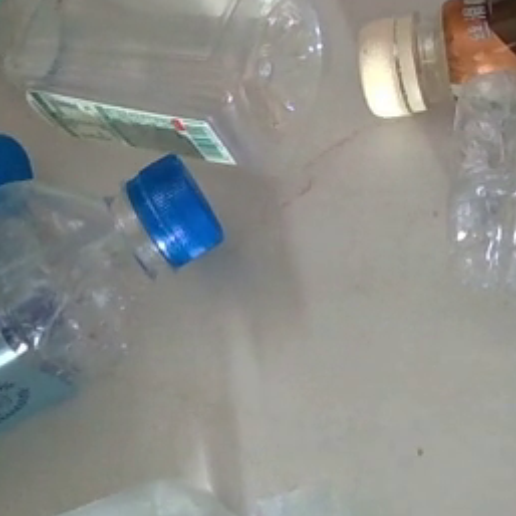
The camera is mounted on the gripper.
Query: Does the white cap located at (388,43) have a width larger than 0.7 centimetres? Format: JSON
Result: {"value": true}
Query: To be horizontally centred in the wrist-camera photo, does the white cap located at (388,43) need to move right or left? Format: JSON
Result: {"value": "left"}
